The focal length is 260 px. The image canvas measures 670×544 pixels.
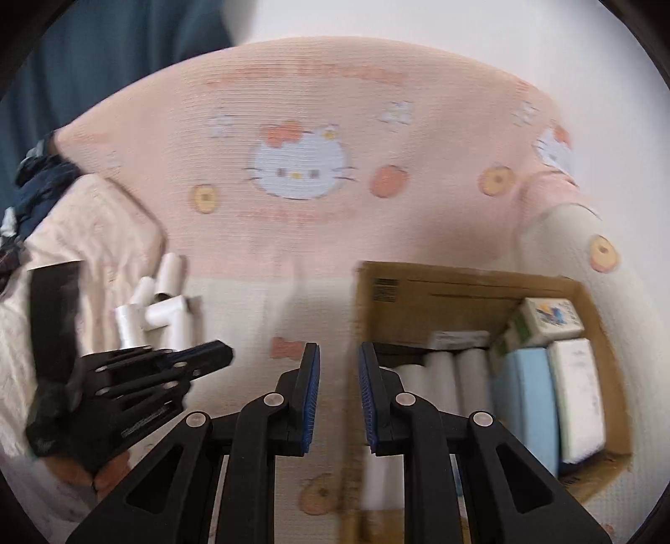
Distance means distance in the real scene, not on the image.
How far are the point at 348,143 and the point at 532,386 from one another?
17.04 inches

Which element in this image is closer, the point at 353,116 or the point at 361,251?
the point at 353,116

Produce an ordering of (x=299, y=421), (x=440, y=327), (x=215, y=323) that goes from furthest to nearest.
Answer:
(x=215, y=323), (x=440, y=327), (x=299, y=421)

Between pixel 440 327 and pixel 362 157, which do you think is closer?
pixel 440 327

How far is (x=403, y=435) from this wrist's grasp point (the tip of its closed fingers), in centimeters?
6.6

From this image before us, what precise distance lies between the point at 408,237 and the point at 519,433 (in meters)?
0.407

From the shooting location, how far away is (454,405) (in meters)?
0.265

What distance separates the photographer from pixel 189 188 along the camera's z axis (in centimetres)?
41.6

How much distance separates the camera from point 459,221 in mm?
455

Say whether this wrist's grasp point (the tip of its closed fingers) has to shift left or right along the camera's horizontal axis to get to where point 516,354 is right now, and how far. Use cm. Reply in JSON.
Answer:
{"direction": "right", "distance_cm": 18.1}

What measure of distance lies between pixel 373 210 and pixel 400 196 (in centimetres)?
6.0

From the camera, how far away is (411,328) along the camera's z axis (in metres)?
0.286

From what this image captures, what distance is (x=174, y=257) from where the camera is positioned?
0.430 metres

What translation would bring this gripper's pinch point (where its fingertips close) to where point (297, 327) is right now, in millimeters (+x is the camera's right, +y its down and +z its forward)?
(-61, 35, 262)

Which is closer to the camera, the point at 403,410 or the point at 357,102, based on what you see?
the point at 403,410

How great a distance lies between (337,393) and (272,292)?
0.664 feet

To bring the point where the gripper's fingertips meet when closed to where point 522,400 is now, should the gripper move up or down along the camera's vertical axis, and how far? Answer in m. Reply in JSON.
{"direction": "down", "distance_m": 0.078}

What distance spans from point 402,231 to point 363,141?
0.634 feet

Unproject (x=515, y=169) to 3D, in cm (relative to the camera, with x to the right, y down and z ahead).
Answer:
(31.8, -19.8, 34.5)

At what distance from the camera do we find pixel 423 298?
252 mm

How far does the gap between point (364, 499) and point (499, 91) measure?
0.629 metres

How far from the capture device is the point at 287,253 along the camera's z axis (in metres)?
0.494

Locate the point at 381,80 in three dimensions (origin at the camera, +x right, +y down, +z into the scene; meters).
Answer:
(0.071, -0.318, 0.313)

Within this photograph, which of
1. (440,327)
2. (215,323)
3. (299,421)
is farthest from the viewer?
(215,323)

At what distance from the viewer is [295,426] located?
66mm

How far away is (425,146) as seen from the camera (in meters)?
0.386

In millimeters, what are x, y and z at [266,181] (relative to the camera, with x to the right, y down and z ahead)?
(-132, -185, 445)
